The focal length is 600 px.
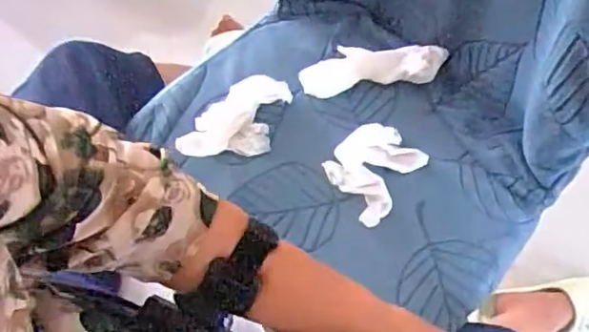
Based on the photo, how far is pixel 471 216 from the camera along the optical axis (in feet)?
2.051

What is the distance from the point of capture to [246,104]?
2.132ft

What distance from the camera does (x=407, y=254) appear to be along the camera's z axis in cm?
60.5

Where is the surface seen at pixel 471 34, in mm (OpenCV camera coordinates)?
(192, -142, 651)

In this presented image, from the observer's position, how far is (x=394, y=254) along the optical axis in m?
0.606

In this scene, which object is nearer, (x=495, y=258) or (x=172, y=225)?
(x=172, y=225)

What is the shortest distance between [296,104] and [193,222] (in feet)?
1.100

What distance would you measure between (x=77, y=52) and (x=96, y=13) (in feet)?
4.423

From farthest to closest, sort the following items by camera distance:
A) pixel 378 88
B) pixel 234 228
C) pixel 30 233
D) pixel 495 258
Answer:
pixel 378 88 → pixel 495 258 → pixel 234 228 → pixel 30 233

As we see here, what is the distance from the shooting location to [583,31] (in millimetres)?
522

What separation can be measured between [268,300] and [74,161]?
0.146 meters

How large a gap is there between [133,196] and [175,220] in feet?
0.095

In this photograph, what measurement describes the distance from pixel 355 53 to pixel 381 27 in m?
0.049

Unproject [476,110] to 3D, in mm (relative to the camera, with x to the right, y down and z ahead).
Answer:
(201, -62, 664)

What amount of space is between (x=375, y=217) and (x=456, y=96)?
0.173 m

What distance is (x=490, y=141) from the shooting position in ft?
2.136

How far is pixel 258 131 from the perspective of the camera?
645 millimetres

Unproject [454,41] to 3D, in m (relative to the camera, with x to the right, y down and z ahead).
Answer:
(0.177, -0.138, 0.664)

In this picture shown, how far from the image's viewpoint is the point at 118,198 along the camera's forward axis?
1.167 feet

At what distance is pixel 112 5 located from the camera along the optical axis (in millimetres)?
1930

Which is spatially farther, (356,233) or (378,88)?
(378,88)

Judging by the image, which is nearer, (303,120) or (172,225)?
(172,225)

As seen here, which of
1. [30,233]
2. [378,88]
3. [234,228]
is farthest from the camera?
[378,88]
